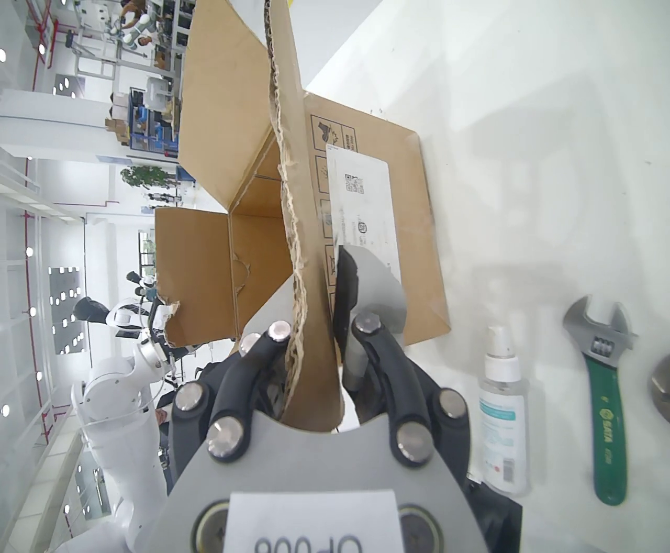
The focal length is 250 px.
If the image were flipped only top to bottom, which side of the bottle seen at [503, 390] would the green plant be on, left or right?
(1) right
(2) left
2
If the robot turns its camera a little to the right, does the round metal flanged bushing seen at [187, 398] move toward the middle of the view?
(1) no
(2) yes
1
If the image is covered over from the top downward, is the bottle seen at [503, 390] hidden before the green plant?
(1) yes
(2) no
2
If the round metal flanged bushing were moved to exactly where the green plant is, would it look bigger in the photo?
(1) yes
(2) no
2
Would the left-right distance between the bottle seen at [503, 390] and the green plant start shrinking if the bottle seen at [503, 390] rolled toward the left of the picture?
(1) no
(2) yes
2
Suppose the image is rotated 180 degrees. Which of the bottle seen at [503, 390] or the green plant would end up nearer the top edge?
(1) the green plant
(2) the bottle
2
